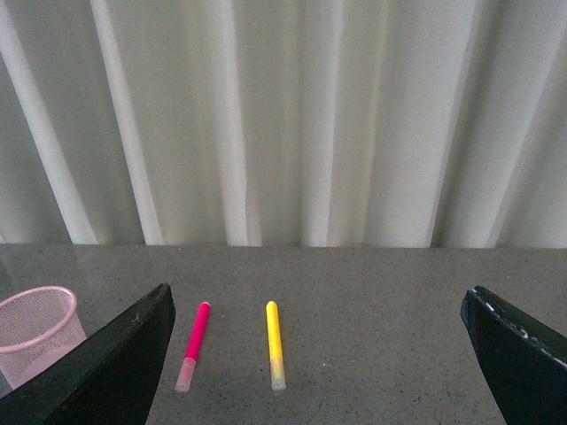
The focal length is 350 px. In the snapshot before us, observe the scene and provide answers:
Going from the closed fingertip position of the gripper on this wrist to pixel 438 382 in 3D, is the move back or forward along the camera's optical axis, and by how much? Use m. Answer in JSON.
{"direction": "forward", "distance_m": 0.299}

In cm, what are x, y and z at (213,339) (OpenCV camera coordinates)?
(-9.3, 16.1, 46.1)

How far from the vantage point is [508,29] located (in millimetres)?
489

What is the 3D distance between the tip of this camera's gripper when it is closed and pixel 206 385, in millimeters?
358

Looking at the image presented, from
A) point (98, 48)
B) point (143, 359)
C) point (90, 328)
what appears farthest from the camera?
point (98, 48)

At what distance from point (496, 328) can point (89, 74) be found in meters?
0.63

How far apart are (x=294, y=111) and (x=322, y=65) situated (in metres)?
0.09

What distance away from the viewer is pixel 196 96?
58.1 cm

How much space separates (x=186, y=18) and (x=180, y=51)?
1.88 inches

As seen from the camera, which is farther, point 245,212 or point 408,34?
point 245,212

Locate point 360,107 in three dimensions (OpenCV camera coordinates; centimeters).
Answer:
(11.9, -17.0, 54.8)

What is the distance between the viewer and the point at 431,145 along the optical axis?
0.55 meters

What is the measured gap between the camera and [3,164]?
62.0cm

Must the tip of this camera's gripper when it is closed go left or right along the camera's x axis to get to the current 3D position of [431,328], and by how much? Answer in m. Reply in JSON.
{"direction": "right", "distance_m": 0.191}

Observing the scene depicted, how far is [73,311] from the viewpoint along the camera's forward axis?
14.30 inches

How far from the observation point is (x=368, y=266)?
59.5cm

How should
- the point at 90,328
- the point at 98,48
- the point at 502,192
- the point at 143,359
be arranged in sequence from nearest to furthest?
the point at 143,359, the point at 90,328, the point at 98,48, the point at 502,192

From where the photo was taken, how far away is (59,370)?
66 millimetres

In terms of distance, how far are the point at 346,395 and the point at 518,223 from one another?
1.621 feet

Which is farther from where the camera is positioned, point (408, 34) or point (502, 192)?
point (502, 192)

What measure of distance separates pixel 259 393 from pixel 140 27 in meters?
0.50

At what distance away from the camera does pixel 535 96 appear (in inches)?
19.53

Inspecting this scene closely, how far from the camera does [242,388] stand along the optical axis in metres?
0.40

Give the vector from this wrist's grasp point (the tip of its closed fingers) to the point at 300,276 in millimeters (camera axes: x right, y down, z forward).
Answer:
(20, 75, 476)

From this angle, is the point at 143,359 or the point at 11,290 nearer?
the point at 143,359

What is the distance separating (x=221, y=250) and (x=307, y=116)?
0.28 m

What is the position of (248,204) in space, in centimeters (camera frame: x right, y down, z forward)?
(-6.2, -2.2, 61.7)
